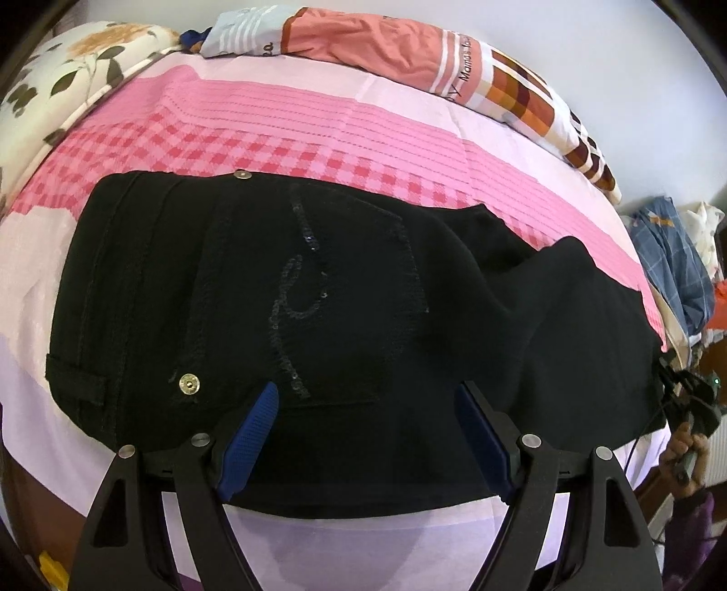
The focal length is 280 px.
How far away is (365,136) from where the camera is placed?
0.885 feet

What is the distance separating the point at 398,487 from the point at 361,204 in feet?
0.544

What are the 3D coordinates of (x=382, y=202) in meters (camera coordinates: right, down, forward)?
(0.012, -0.066, 0.168)

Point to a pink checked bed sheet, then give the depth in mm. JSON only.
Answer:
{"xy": [272, 132], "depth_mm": 236}

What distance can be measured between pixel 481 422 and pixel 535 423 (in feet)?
0.442

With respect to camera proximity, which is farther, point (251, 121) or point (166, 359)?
point (251, 121)

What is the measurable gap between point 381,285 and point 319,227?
0.159ft

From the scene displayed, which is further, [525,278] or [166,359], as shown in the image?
[525,278]

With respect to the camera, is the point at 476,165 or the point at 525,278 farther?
the point at 476,165

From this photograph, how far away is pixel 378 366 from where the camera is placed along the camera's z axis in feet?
0.501

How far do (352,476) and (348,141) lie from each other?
292mm

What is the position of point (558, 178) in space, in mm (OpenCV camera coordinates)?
(383, -251, 411)

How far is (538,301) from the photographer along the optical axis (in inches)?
7.85

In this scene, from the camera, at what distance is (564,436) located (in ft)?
0.571

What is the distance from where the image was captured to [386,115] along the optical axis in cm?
30.6

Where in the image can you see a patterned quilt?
(500, 77)

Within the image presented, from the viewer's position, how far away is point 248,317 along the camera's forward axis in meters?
0.129

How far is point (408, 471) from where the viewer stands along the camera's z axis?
137mm

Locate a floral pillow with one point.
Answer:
(68,77)

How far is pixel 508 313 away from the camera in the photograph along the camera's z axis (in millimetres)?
184
